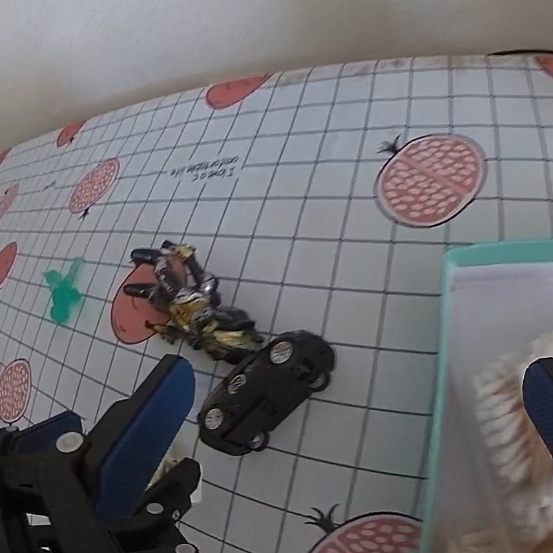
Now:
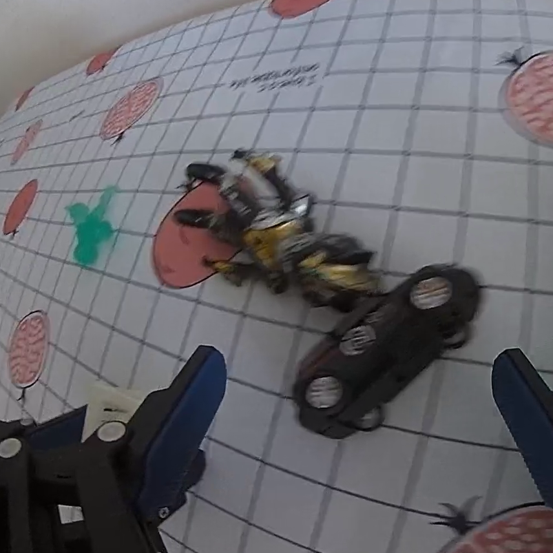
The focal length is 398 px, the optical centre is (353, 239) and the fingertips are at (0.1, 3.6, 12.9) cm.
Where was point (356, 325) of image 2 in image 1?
[239, 373]
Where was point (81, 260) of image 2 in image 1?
[56, 319]
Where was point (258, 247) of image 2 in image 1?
[178, 316]
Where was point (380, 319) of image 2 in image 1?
[252, 369]
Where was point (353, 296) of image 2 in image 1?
[242, 353]
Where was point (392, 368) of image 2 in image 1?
[261, 404]
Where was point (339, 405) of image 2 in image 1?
[222, 428]
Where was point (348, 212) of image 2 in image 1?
[249, 287]
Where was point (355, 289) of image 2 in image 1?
[240, 348]
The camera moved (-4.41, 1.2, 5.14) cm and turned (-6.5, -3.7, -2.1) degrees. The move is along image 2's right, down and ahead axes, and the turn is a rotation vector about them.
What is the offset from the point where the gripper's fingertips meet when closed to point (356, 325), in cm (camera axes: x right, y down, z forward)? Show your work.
Match in image 1: (239, 373)
Lens distortion: too large to triangulate
Depth ≈ 12.0 cm
Right of the camera = (x - centre x) * depth / focal length = (356 - 353) * 12.0 / 398 = 0.1 cm
Down from the camera = (y - centre y) * depth / focal length = (325 - 239) * 12.0 / 398 = 2.6 cm
From the fingertips = (right, down, depth) - fingertips = (0.1, 2.6, 12.0) - (0.1, 3.6, 12.9) = (0.0, -1.0, -0.9) cm
If I closed now, would that point be between the fingertips? maybe
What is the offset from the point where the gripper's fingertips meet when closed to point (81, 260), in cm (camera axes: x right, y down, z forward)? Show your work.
Match in image 1: (56, 319)
Lens distortion: too large to triangulate
Depth ≈ 21.7 cm
Right of the camera ≈ -18.0 cm
Down from the camera ≈ 1.4 cm
From the fingertips = (right, down, depth) - fingertips = (-18.0, 1.4, 21.7) - (0.1, 3.6, 12.9) = (-18.1, -2.2, 8.8) cm
If I closed now, would that point be between the fingertips? no
